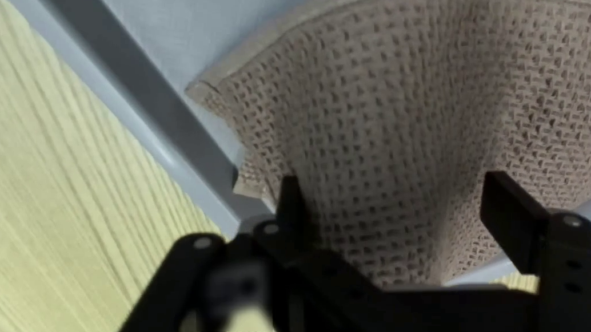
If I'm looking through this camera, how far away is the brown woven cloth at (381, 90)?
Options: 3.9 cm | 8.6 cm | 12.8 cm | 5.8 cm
12.8 cm
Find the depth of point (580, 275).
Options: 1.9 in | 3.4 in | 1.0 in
3.4 in
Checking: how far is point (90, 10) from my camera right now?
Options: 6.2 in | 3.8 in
6.2 in
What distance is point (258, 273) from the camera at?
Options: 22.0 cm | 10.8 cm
10.8 cm
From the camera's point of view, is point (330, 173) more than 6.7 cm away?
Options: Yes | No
Yes
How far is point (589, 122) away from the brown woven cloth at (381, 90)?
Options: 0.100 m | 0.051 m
0.100 m
